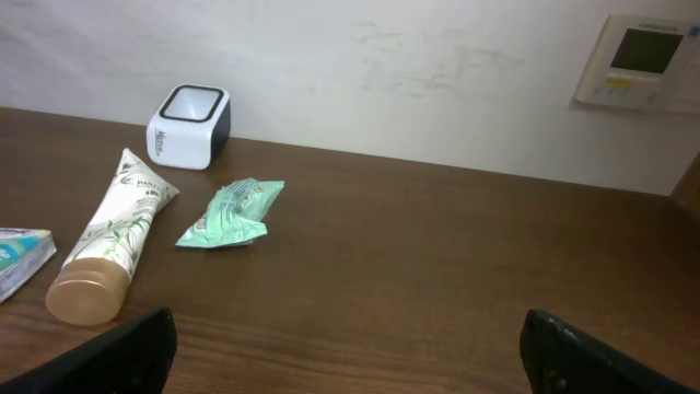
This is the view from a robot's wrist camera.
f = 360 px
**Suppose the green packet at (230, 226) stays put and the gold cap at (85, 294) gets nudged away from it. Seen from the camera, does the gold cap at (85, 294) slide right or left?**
left

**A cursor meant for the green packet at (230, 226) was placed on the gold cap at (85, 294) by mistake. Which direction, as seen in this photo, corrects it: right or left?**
right

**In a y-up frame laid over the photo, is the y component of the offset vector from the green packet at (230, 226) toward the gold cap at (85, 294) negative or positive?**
negative

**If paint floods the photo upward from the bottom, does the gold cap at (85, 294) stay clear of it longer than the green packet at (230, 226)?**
no

